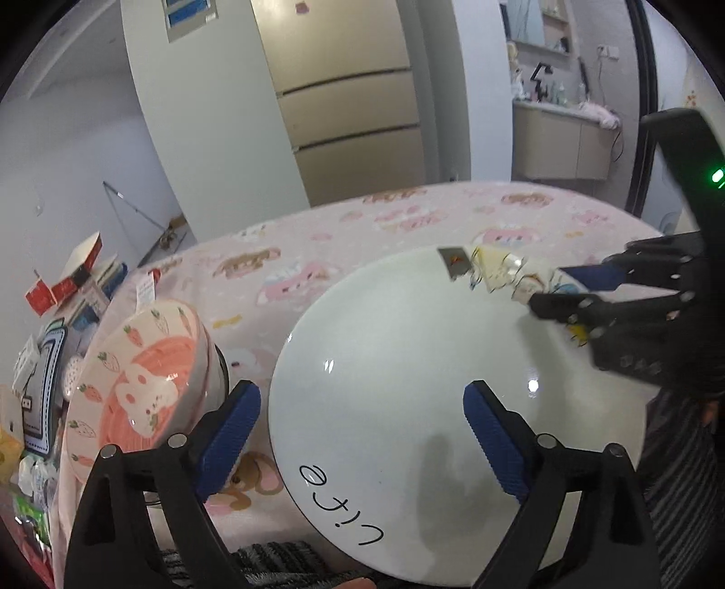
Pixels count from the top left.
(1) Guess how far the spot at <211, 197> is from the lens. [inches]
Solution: 59.6
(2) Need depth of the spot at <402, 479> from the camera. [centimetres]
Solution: 11.8
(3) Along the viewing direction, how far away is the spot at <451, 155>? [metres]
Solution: 1.300
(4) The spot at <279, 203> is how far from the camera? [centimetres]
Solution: 163.5
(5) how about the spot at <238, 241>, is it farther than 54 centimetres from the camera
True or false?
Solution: false
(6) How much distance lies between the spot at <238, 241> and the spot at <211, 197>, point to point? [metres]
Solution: 1.502
